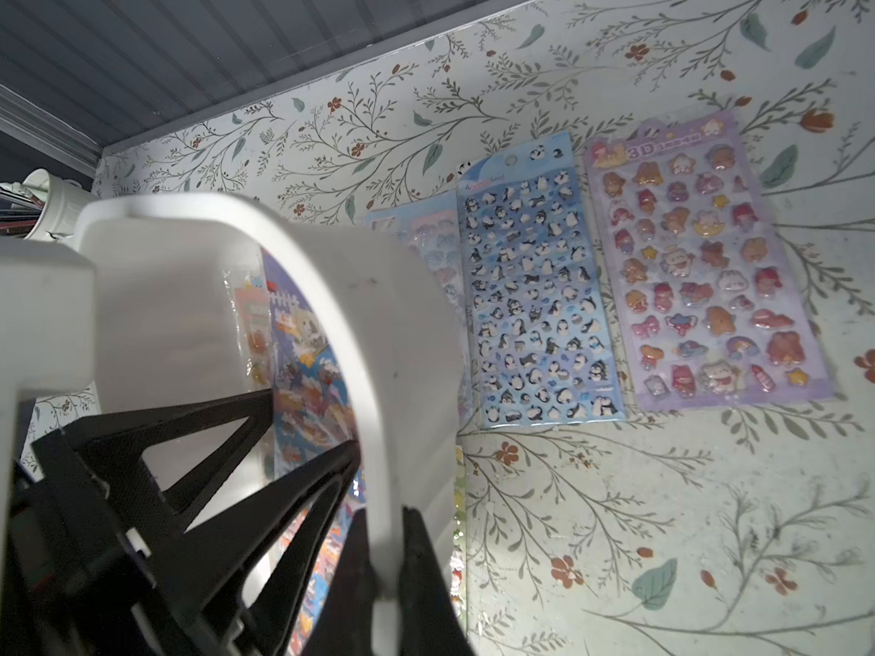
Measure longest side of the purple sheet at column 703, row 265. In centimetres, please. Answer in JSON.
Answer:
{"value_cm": 19.0}
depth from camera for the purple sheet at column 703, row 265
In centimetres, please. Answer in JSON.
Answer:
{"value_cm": 25.0}
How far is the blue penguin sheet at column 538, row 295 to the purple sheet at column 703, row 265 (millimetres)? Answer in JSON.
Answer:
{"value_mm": 106}
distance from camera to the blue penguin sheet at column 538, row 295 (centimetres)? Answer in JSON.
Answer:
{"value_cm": 29.1}
